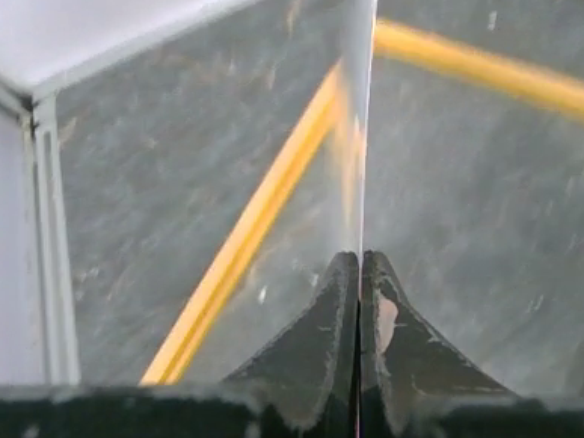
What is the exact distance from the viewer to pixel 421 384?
0.249 feet

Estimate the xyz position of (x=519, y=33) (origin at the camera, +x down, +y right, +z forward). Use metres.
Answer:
(-0.167, 0.206, 0.562)

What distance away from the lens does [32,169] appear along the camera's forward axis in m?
0.745

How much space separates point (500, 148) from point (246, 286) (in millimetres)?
248

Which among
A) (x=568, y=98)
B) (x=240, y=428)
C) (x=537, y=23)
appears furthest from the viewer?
(x=537, y=23)

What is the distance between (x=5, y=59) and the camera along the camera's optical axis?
2.441 feet

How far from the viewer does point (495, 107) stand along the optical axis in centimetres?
54.7

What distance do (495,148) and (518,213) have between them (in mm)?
62

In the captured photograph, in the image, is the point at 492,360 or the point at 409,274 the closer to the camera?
the point at 492,360

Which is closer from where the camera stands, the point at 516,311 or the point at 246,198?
the point at 516,311

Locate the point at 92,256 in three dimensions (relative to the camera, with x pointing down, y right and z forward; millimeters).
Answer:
(34, -187, 651)

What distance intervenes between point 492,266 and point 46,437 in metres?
0.499

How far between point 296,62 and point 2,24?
0.312 metres

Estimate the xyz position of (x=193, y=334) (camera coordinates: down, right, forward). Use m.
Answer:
(0.097, -0.081, 0.572)

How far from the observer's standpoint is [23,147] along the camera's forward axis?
77.3 cm

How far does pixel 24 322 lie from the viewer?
68.3cm

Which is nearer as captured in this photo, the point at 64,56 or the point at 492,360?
the point at 492,360

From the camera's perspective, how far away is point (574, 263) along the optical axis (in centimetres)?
48.0

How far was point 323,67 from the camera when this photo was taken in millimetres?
627

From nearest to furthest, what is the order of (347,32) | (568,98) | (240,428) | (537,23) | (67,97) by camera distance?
(240,428)
(568,98)
(537,23)
(347,32)
(67,97)

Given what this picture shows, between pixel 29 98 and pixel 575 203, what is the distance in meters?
0.610

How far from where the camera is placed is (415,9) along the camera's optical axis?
612 millimetres

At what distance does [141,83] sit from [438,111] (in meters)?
0.324
